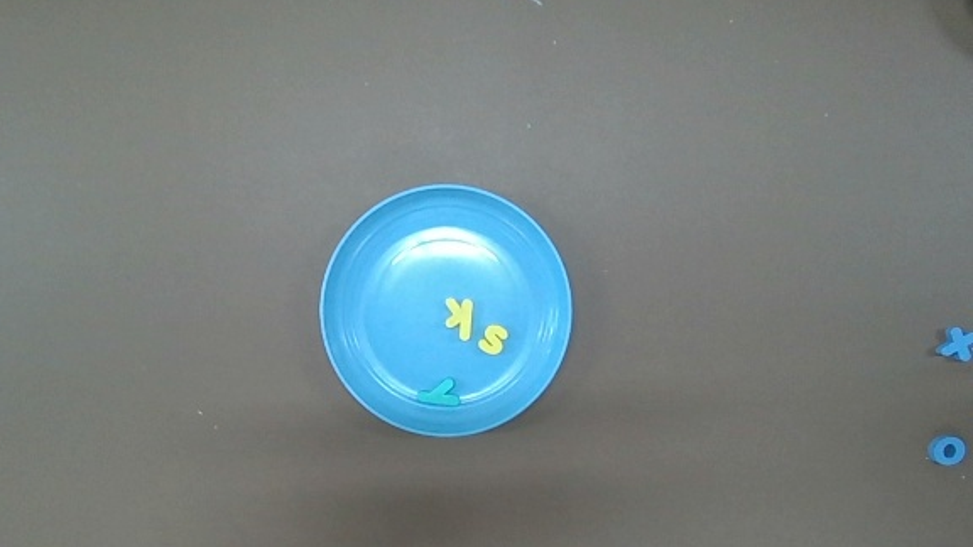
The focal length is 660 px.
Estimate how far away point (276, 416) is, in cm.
55.3
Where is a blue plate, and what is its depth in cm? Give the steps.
Location: (445, 299)
Edge pixels: (445, 186), (445, 436)
Span in pixels = 436 − 186 = 250 px
True span ≈ 19.7 cm
Distance = focal length × true span / span in pixels = 660 × 19.7 / 250 = 52.0 cm
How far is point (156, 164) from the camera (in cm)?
52.7
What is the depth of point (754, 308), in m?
0.528
